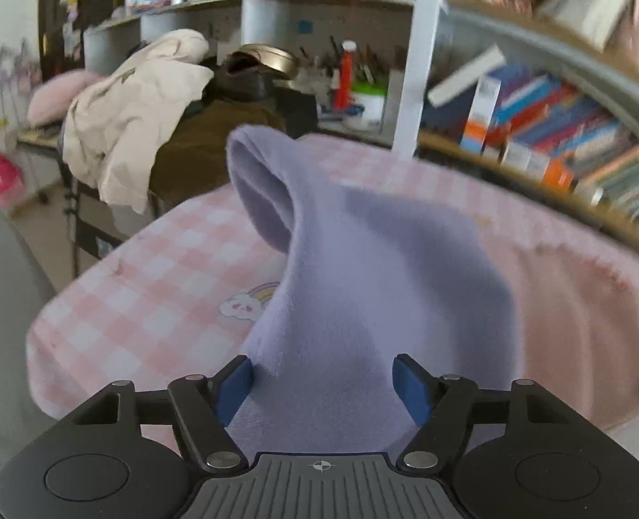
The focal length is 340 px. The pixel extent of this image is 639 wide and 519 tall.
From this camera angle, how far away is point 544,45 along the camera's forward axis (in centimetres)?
44.0

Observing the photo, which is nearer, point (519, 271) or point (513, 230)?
point (519, 271)

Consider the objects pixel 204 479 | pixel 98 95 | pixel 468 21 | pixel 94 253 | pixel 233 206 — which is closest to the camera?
pixel 204 479

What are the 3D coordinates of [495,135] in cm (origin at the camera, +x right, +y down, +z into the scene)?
(33.4, -24.2, 55.1)

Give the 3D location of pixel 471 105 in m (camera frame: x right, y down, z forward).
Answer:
(0.280, -0.291, 0.536)

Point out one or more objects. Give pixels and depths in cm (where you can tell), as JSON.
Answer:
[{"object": "white shelf post", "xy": [413, 60], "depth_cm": 47.9}, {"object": "pink checked table cover", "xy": [151, 285], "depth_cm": 27.6}, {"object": "lilac fleece garment", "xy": [367, 258]}]

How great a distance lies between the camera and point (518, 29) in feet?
1.459

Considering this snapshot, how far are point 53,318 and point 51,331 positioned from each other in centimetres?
1.5

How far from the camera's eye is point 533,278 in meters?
0.320

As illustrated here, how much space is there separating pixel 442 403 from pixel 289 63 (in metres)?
0.716

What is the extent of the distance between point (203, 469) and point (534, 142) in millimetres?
691

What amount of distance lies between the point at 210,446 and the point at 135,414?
25 millimetres

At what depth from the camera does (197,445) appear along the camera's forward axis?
0.200 ft

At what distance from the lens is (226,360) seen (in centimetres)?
22.6

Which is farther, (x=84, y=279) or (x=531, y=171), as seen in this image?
(x=531, y=171)

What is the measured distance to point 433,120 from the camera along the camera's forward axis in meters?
0.596

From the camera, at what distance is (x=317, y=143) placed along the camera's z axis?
58.6 cm

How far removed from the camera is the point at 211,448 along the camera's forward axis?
0.060m
